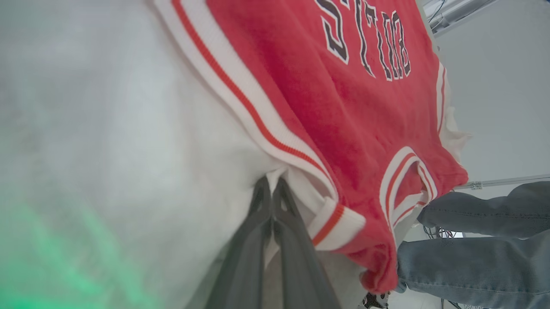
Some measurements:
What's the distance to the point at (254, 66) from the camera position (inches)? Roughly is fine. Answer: ~4 in.
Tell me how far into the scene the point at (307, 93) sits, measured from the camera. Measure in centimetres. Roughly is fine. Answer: ~10 cm.
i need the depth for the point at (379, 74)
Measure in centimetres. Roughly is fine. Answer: ~17 cm.
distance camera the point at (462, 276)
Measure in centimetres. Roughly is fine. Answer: ~45 cm.
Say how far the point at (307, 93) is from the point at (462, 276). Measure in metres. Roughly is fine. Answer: ~0.63 m.
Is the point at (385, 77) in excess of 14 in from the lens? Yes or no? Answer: No.
